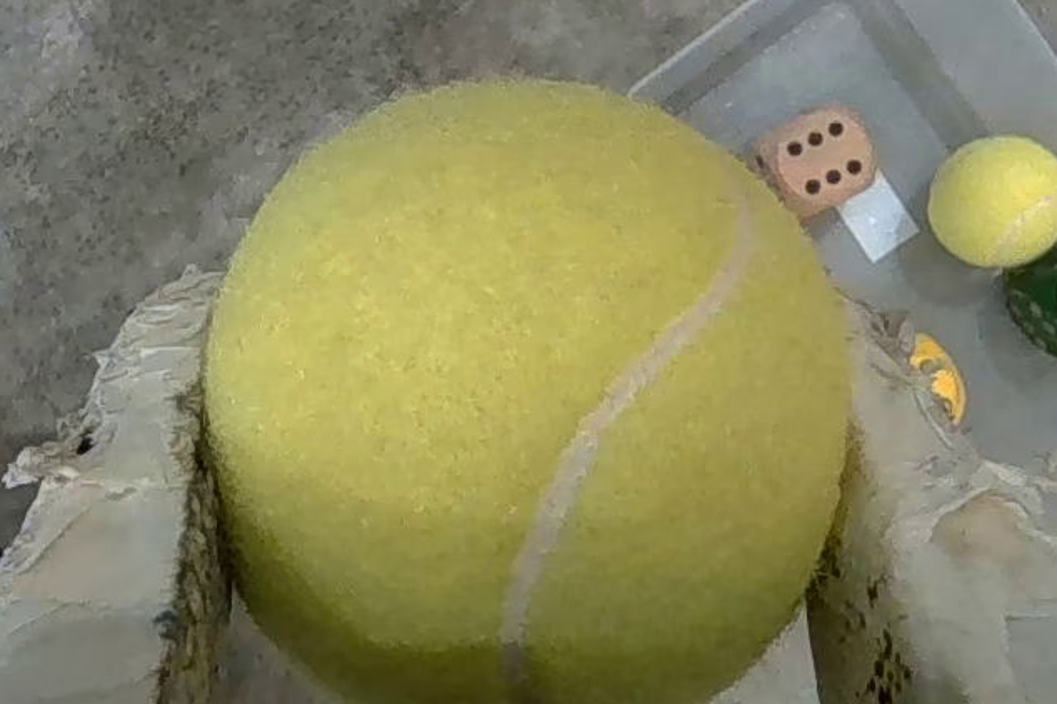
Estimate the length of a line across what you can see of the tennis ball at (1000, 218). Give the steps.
Actual span ≈ 6.4 cm
Endpoints: (1000, 137), (1000, 267)
Apparent span = 267 − 137 = 130 px
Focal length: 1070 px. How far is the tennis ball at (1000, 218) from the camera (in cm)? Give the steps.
Depth = focal length × actual span ÷ apparent span = 1070 × 6.4 ÷ 130 = 52.7 cm
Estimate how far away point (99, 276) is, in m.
0.60
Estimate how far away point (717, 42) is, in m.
0.58
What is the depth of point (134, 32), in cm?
59.4
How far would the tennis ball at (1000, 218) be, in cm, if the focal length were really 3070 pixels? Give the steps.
Depth = focal length × actual span ÷ apparent span = 3070 × 6.4 ÷ 130 = 151.1 cm
